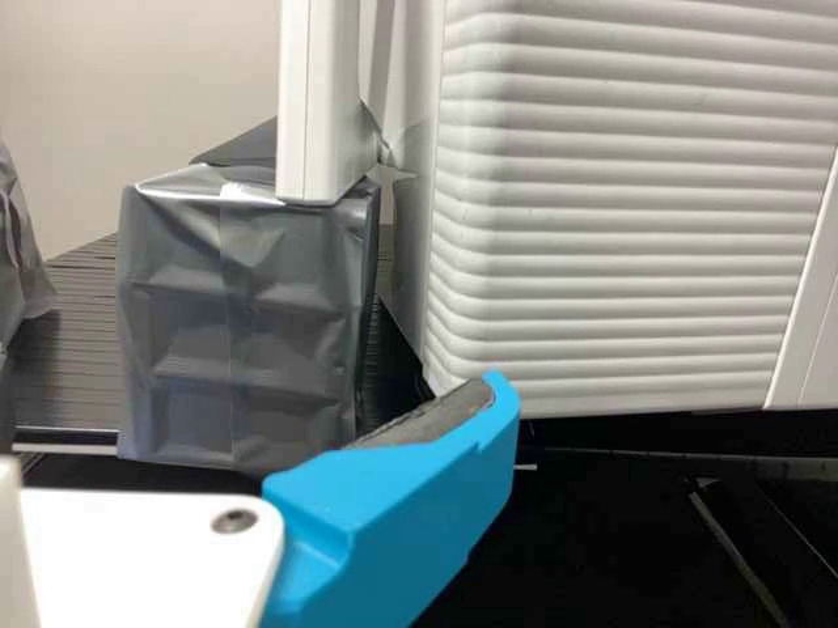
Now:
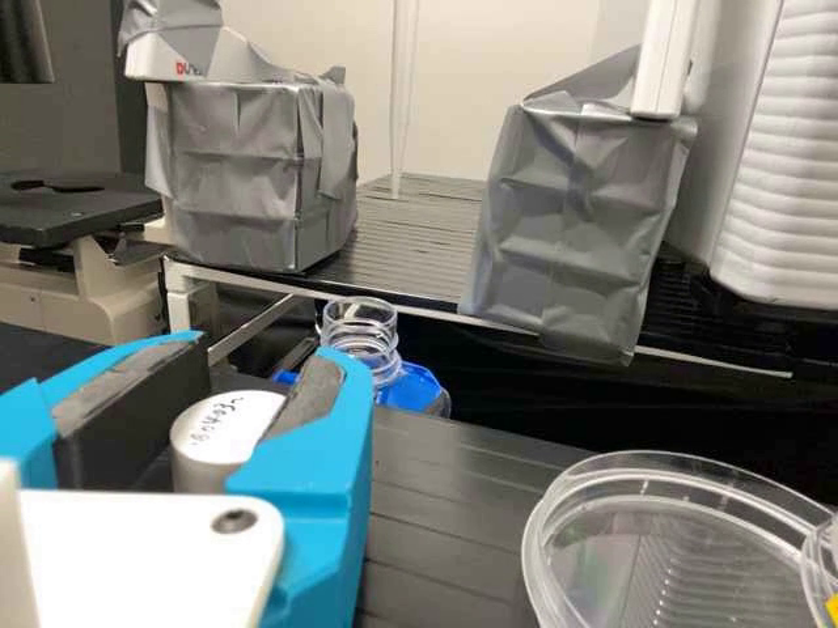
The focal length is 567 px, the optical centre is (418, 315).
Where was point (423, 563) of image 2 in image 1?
out of view
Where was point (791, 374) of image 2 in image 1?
[536, 467]
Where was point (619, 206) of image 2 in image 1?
[295, 310]
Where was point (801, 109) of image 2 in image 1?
[469, 192]
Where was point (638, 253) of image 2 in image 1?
[331, 365]
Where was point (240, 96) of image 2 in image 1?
out of view
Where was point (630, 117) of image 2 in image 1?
[281, 201]
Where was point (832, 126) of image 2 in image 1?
[504, 212]
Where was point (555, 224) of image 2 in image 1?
[221, 337]
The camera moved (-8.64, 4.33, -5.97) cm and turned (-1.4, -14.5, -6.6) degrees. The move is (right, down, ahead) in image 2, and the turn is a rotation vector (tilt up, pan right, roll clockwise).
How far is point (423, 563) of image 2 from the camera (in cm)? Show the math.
Same point in image 1: out of view, so can't triangulate
Depth by eye ≈ 16.3 cm
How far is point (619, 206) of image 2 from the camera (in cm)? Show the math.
Same point in image 1: (295, 310)
Lens distortion: small
Without the rotation = (295, 310) rotated by (1.4, 14.5, 6.6) degrees = (442, 291)
Shift in x = 442 − 619 = -177 px
Pixels from centre = 442 − 418 = 24 px
Depth = (focal length × move right − pixels from centre × move ahead) / shift = (567 × (-8.64) − 24 × (-5.97)) / (-177) = (-4898.88 − (-143.28)) / (-177) = -4755.6 / (-177) = 26.9 cm
